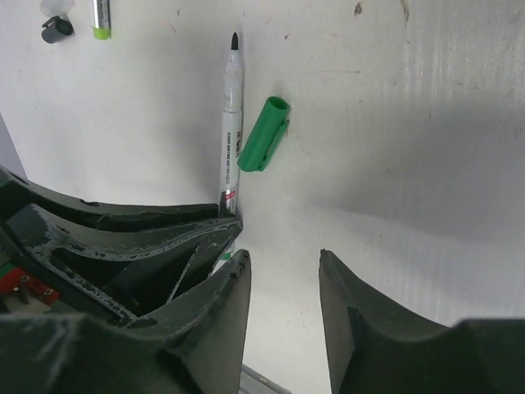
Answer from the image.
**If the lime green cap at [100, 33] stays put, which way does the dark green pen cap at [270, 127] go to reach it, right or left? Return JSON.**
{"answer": "left"}

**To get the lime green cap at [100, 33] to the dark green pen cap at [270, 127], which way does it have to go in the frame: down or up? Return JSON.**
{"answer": "down"}

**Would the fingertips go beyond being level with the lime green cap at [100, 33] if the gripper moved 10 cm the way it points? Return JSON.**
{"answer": false}

